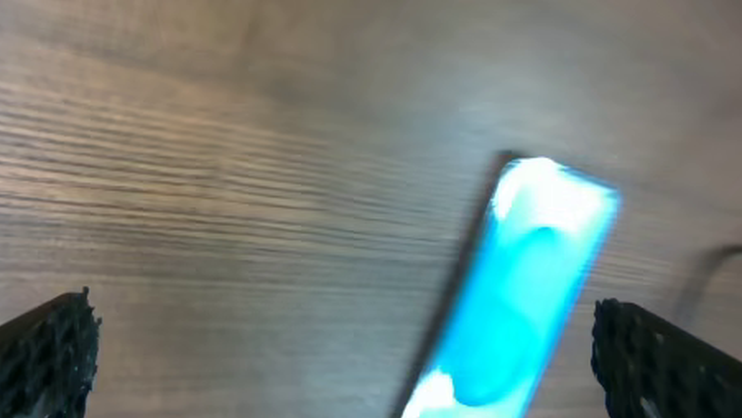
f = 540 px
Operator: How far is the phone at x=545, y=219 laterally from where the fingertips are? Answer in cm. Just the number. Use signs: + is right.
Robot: 8.7
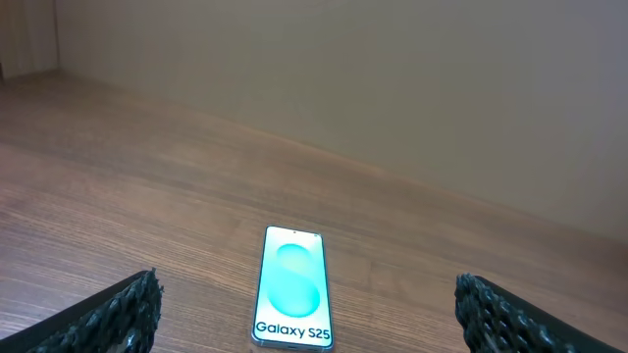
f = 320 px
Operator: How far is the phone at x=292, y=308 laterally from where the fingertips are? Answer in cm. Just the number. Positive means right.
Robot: -1.9
